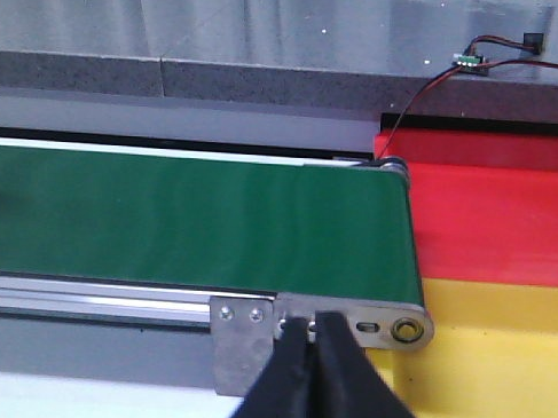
> For this image, is the camera closer to the spot at column 337, row 354 or not, when compared with the spot at column 492, row 151?
[A] Yes
[B] No
[A]
> For this image, is the camera closer to the spot at column 512, row 56 or not, when compared with the spot at column 457, row 408?
[A] Yes
[B] No
[B]
> For this image, is the camera closer to the spot at column 269, row 220 or not, when compared with the spot at column 313, row 71?
[A] No
[B] Yes
[B]
